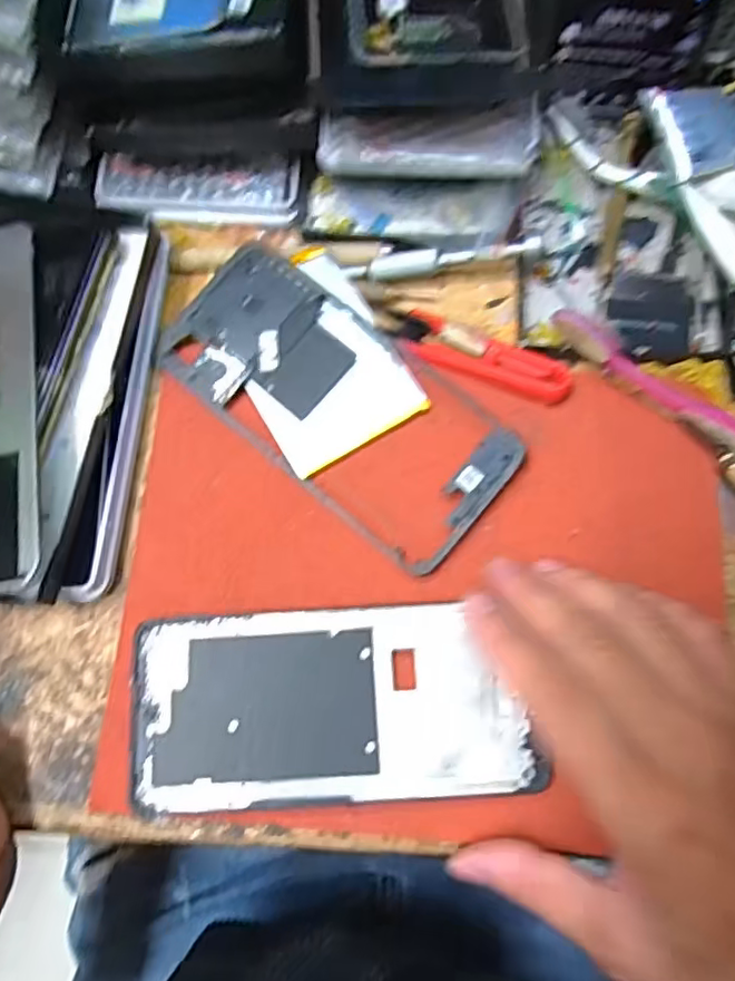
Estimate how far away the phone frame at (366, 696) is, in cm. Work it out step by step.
Endpoints: (132, 732), (522, 709)
Real span ≈ 15.8 cm
Span in pixels = √((522 − 132)² + (732 − 709)²) = 391 px
Focal length ≈ 660 px
Depth = focal length × real span / span in pixels = 660 × 15.8 / 391 = 26.7 cm
